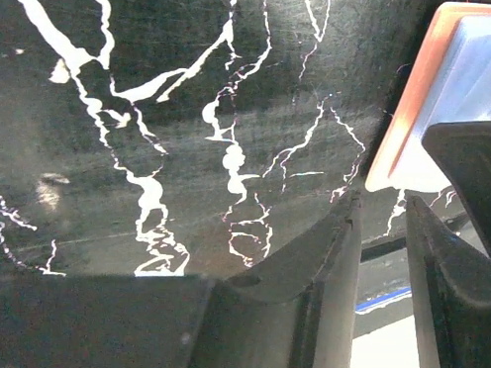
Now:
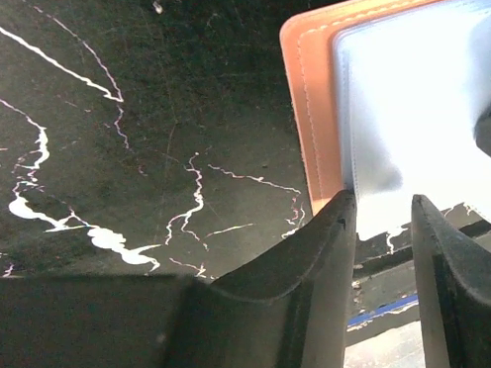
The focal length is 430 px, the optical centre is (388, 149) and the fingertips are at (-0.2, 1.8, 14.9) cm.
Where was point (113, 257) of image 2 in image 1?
[224, 180]
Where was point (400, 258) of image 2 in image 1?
[400, 245]
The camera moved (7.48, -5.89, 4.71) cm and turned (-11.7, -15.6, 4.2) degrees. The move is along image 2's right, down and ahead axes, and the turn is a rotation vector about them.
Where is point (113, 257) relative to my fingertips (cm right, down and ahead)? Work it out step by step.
Same point in image 1: (224, 180)
Lens distortion: small
Without the rotation = (224, 180) rotated by (11.7, 15.6, -4.2) degrees = (348, 99)
Disparity in x = 348 - 113 = 235 px
Pixels from centre = 348 - 388 = -40 px
Depth = (focal length · move right - pixels from centre · move ahead) / disparity = (430 · 7.48 - (-40) · 4.71) / 235 = (3216.4 - (-188.4)) / 235 = 3404.8 / 235 = 14.5 cm
Right of the camera = (x - centre x) · depth / focal length = (113 - 388) · 14.5 / 430 = -9.3 cm
Down from the camera = (y - centre y) · depth / focal length = (257 - 149) · 14.5 / 430 = 3.6 cm
From the fingertips = (right, down, depth) - fingertips = (-9.3, 3.6, 14.5) - (-0.2, 1.8, 14.9) = (-9.1, 1.8, -0.4) cm
Between the fingers? no
